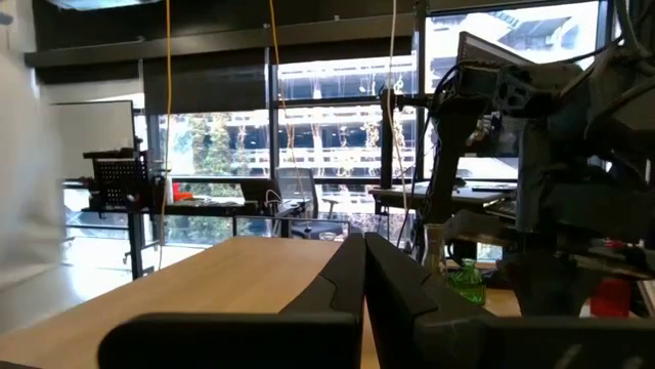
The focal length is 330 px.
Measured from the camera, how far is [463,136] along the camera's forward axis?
60.6 centimetres

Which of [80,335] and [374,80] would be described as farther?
[374,80]

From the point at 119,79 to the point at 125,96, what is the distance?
0.189 m

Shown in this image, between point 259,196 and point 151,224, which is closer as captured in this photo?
point 259,196

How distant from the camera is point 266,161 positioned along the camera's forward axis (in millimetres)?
3305

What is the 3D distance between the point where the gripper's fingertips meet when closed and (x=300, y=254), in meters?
0.358

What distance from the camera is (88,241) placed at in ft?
12.042

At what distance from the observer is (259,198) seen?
2.349 m

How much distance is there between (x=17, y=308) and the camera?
2467mm

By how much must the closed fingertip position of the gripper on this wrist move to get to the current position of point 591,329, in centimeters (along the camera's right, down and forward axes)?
(1.7, -0.4, -7.5)

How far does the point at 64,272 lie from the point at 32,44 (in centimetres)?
244.7

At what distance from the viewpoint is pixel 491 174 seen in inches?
107.10

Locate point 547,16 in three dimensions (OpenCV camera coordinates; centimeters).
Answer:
(183.1, -144.5, 277.1)

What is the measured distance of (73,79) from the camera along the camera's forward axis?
11.662 ft

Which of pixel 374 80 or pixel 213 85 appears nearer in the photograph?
pixel 374 80

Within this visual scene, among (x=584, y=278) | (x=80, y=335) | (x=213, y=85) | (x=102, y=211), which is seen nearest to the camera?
(x=80, y=335)

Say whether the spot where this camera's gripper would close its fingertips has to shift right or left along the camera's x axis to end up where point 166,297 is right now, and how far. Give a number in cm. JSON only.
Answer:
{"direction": "left", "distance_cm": 16.9}

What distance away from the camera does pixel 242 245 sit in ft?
1.632

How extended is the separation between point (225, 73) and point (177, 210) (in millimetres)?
1551

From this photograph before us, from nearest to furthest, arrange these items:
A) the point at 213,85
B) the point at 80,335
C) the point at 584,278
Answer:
the point at 80,335 → the point at 584,278 → the point at 213,85

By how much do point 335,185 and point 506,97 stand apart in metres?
2.874

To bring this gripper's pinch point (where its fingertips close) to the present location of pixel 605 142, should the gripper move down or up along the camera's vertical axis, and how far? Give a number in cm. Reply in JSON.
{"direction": "up", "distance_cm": 5.5}

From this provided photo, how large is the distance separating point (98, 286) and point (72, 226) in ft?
4.533

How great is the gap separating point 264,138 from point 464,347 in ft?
11.008

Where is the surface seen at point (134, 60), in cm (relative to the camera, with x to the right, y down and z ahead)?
(-203.1, -131.5, 340.3)

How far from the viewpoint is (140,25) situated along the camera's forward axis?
11.099 ft

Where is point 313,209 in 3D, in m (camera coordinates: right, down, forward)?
(-0.152, 0.194, 2.997)
